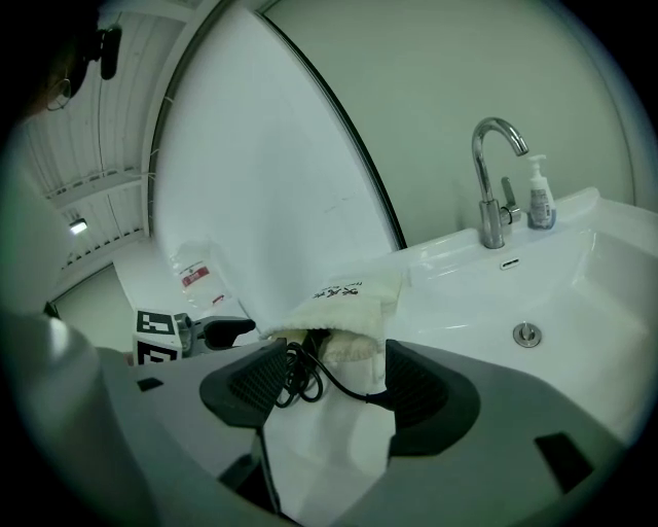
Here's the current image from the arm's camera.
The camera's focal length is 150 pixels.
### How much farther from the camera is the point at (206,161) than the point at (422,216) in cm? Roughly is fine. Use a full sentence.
Subtracting the depth of the point at (422,216) from that of the point at (206,161) gives 15 cm.

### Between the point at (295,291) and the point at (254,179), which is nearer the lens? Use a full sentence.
Between the point at (254,179) and the point at (295,291), the one closer to the camera is the point at (254,179).

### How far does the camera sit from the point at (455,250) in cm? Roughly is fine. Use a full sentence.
The camera is separated from the point at (455,250) by 33 cm.

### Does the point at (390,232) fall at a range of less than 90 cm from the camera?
yes

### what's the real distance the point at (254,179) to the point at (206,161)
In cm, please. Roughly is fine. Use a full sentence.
The estimated distance from the point at (206,161) to the point at (254,179) is 46 cm.

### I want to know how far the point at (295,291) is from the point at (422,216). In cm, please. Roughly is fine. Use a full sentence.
As the crow flies, the point at (295,291) to the point at (422,216) is 58 cm.

